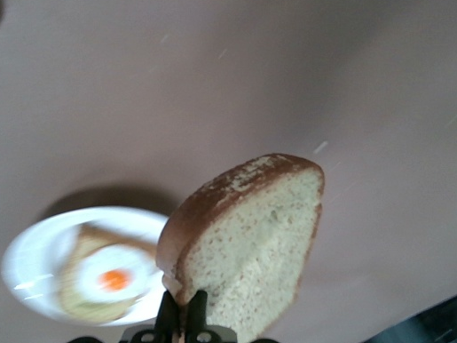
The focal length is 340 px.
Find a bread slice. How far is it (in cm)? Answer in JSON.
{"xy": [237, 243], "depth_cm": 16.2}
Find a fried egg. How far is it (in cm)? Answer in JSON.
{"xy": [116, 274], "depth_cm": 40.4}
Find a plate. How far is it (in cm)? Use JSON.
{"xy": [35, 256], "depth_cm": 38.6}
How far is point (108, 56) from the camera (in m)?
0.28
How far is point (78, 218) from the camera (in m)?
0.35
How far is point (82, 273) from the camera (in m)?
0.40
